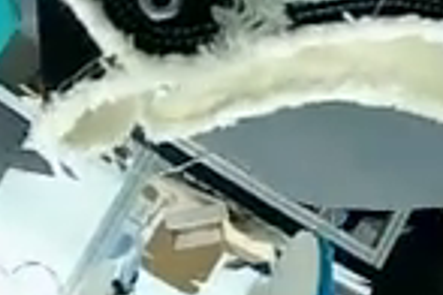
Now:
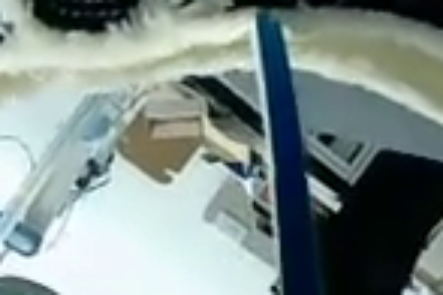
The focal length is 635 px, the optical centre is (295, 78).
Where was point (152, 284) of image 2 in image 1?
out of view
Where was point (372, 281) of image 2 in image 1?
out of view
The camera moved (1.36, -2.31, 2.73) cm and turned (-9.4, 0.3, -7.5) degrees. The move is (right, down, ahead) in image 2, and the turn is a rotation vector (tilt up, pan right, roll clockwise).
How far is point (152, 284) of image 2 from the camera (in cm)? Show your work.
Match in image 1: out of view, so can't triangulate
Depth by eye ≈ 327.8 cm
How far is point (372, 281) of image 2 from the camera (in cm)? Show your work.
Match in image 1: out of view, so can't triangulate
Depth by eye ≈ 210.4 cm
